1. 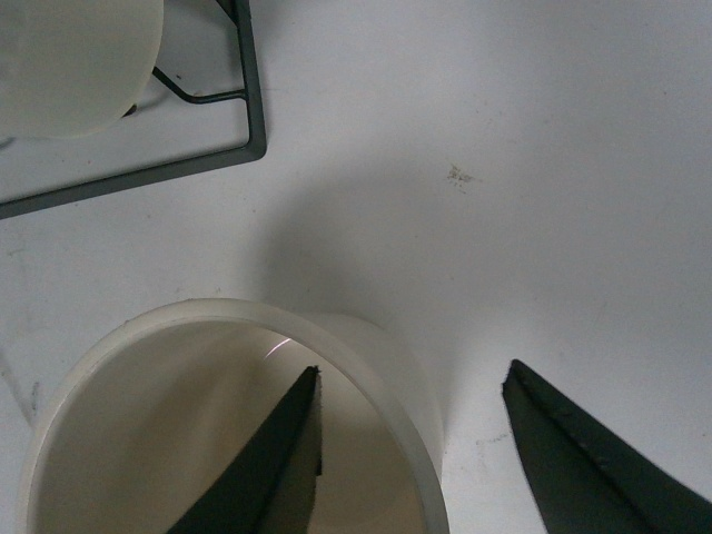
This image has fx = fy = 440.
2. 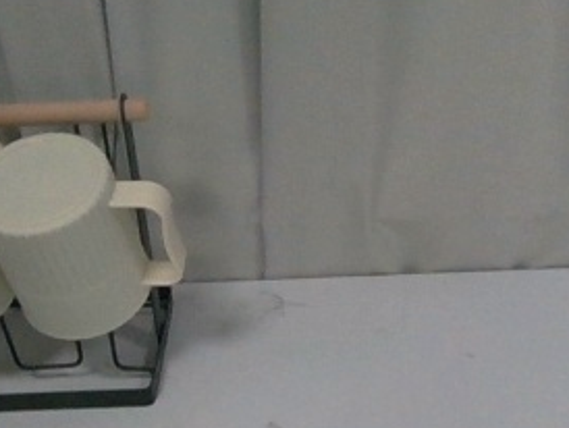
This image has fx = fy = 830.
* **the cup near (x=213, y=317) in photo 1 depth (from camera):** 93 mm
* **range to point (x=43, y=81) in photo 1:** 100 mm
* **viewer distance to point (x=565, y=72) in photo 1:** 164 mm
